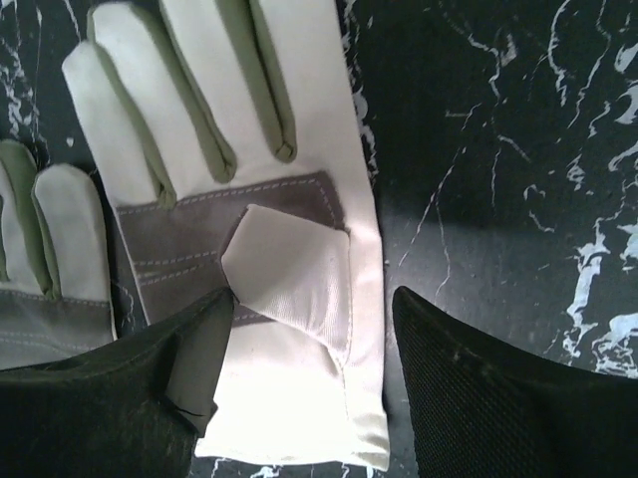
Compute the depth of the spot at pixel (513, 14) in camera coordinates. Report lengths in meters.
0.149 m
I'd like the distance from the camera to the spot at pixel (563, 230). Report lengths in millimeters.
167 mm
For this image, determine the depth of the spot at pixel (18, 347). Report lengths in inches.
10.2 in
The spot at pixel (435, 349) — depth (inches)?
3.8 in
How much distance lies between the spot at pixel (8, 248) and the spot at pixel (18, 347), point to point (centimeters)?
7.3 cm
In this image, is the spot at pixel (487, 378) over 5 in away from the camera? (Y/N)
N
